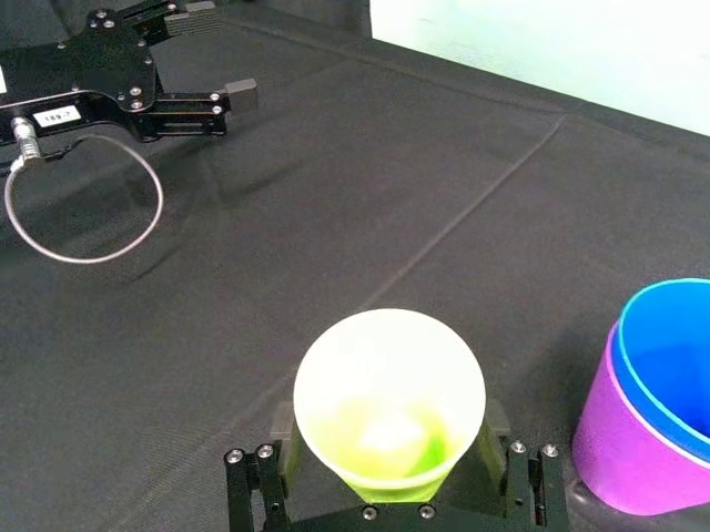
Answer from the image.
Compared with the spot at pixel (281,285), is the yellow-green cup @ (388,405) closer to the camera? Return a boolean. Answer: true
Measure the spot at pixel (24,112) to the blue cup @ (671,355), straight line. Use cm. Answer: 33.7 centimetres
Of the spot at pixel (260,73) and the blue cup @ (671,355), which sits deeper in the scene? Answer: the spot at pixel (260,73)
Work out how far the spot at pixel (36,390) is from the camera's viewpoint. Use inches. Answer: 10.1 inches
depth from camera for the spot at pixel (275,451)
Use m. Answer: 0.151 metres
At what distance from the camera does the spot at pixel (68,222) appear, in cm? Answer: 35.7 centimetres
